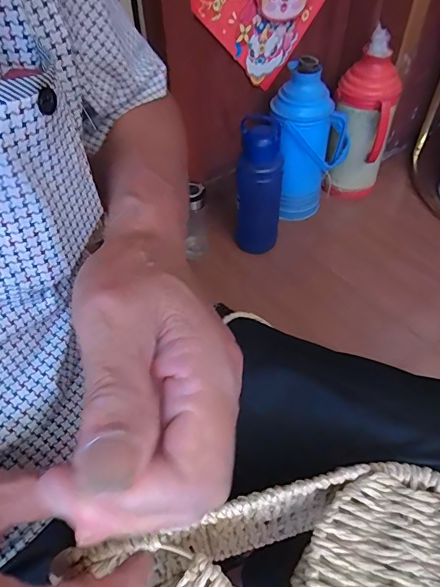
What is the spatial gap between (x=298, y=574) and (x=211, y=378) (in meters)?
0.236

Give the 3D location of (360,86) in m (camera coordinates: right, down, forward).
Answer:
(0.331, -0.488, 0.981)

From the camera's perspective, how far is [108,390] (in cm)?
14.4

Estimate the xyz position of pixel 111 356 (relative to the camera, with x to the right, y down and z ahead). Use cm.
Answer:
(-3.9, 2.3, 15.1)

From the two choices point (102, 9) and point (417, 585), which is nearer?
point (417, 585)

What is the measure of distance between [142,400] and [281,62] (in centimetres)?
105.8

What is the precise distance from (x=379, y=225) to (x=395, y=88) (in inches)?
13.11

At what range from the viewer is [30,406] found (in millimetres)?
245

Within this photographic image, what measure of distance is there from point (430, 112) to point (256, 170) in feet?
2.130

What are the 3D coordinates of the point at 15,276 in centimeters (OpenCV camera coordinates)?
(-10.6, -0.9, 21.6)

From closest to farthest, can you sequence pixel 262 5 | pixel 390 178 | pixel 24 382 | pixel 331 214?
1. pixel 24 382
2. pixel 262 5
3. pixel 331 214
4. pixel 390 178

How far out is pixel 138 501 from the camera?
13.7cm

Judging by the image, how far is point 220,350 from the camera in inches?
6.26

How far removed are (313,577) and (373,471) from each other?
0.067m

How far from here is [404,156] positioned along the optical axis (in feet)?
4.167

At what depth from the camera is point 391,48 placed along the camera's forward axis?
36.08 inches

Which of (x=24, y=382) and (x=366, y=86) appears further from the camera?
(x=366, y=86)

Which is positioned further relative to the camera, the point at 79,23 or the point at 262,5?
the point at 262,5

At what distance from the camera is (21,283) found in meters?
0.219

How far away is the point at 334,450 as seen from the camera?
296 mm

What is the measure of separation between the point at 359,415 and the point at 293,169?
87.7 centimetres

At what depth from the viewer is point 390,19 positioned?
3.072 ft

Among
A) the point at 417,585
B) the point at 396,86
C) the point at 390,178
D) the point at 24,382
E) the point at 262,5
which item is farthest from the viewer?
the point at 390,178
